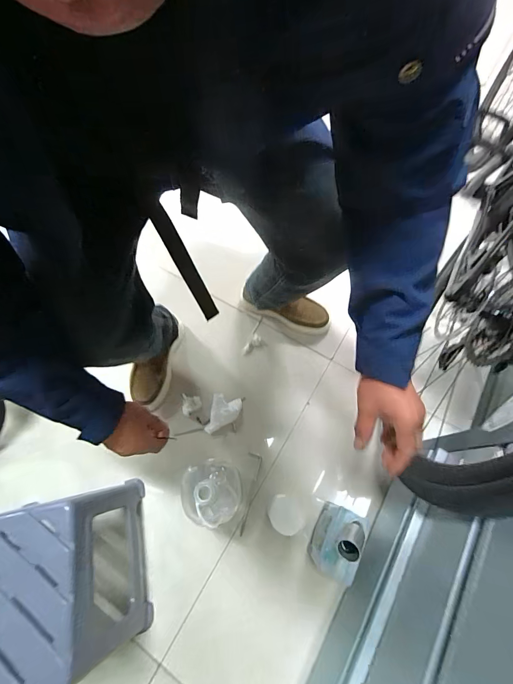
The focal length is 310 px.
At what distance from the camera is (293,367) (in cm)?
87.1

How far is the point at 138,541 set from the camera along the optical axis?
27.17 inches

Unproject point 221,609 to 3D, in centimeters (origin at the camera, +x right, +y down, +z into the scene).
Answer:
(-7.6, 57.6, 66.3)

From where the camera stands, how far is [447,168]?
1.032 ft

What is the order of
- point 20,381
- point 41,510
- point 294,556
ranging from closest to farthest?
point 20,381 → point 41,510 → point 294,556

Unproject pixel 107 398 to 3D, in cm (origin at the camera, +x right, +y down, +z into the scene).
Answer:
(-22.6, 8.6, 46.5)

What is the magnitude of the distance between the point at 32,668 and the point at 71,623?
65 millimetres

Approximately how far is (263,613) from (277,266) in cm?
73.1

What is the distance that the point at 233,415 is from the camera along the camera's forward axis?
2.610 feet

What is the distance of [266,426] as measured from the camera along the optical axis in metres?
0.812

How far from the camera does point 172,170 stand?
457 millimetres

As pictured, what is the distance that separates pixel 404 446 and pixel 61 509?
1.808ft

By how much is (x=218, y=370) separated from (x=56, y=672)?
617mm

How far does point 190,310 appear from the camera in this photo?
3.034 ft

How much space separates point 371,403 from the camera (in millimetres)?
407

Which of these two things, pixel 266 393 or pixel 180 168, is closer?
pixel 180 168

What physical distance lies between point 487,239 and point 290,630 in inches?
37.46

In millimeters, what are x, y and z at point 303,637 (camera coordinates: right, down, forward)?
(95, 602, 626)

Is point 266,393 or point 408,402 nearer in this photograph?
point 408,402

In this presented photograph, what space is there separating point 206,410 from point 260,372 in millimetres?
183

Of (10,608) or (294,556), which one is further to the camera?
(294,556)

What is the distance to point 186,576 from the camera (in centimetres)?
68.4

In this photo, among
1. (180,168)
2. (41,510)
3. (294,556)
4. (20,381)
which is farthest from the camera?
(294,556)
